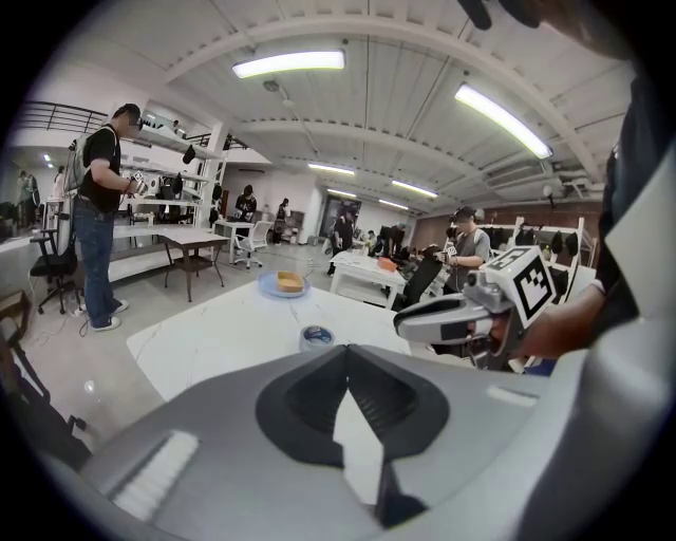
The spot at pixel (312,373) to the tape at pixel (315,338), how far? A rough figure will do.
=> 41 centimeters.
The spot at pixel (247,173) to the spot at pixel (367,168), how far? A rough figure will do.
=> 407 centimeters.
